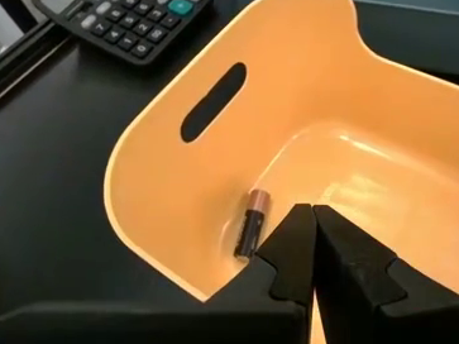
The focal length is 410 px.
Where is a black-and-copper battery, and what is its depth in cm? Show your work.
Location: (257, 211)
Opposite edges: (244, 257), (261, 190)
Apparent span = √((261 - 244)² + (257 - 190)²) = 69 px
True span ≈ 4.9 cm
Distance from the camera = focal length · true span / apparent span = 410 · 4.9 / 69 = 29.1 cm
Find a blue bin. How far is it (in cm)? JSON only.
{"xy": [450, 24], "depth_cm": 30.1}
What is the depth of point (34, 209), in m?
0.331
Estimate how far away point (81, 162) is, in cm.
35.3
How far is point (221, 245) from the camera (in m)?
0.286
